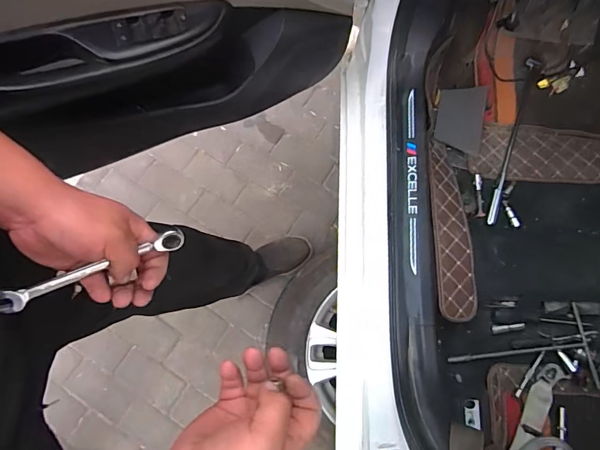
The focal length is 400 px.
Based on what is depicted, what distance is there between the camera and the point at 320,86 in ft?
4.41

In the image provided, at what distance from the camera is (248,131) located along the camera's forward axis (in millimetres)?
1326

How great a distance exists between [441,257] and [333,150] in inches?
22.56

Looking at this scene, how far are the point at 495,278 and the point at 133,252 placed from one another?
2.433ft

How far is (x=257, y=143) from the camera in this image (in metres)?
1.32

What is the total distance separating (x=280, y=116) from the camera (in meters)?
1.33

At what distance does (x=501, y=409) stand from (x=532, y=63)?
0.86m

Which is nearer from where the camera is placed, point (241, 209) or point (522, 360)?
point (522, 360)

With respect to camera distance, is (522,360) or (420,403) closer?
(420,403)

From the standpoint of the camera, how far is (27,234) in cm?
39.0

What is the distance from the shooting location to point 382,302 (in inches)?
37.72

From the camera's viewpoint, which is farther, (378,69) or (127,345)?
(127,345)

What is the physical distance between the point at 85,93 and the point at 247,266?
1.683ft

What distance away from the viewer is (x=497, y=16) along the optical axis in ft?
2.51

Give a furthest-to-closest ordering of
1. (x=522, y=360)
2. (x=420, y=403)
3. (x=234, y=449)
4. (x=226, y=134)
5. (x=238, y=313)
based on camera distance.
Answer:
(x=226, y=134), (x=238, y=313), (x=522, y=360), (x=420, y=403), (x=234, y=449)

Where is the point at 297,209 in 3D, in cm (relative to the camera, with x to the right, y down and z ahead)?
(-0.7, -4.9, 127.4)

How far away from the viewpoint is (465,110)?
1.00 m

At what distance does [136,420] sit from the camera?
1.17 m

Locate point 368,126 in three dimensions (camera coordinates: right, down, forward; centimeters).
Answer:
(16.5, -23.7, 95.8)

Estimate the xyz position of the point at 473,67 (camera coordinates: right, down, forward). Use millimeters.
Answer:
(447, -405, 1014)

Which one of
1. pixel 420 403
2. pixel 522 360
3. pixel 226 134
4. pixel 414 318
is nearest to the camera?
pixel 420 403

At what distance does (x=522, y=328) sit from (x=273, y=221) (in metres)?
0.75

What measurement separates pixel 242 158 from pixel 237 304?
0.46 m
